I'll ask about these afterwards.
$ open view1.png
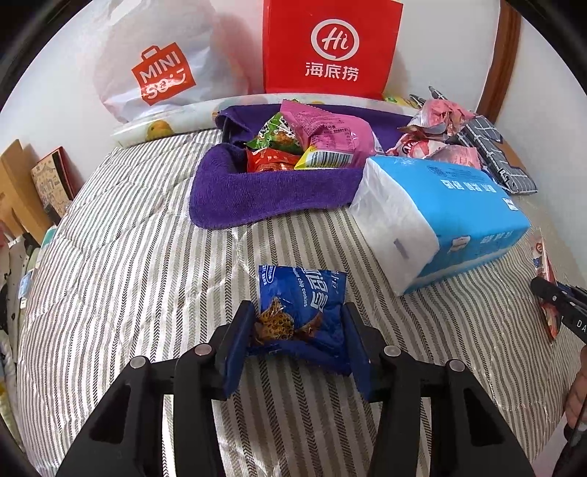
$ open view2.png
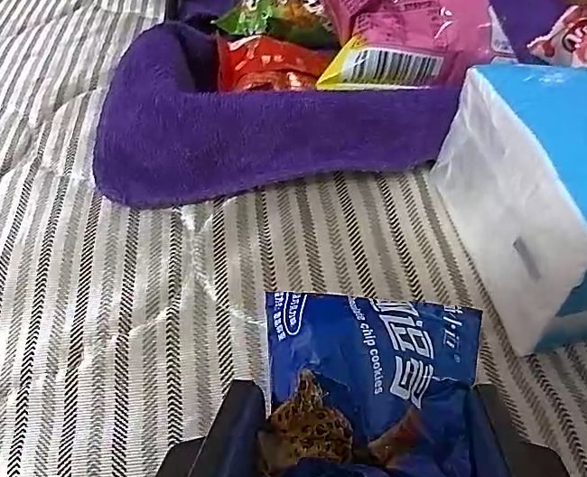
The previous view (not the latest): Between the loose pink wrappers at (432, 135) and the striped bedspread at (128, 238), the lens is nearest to the striped bedspread.
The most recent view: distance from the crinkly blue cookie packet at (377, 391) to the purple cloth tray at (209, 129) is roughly 11.3 cm
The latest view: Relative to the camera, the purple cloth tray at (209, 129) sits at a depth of 18.7 cm.
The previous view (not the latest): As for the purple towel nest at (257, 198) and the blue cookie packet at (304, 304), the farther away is the purple towel nest.
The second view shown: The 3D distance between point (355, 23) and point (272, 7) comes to 5.5 cm.
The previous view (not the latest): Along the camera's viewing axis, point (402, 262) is 12.6 cm out.
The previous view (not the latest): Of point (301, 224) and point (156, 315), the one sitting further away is point (301, 224).
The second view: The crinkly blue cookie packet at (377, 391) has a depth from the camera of 10.9 cm.
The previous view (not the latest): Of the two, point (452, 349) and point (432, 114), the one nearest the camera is point (452, 349).
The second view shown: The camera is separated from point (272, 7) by 25.0 cm.
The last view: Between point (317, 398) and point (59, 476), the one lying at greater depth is point (59, 476).
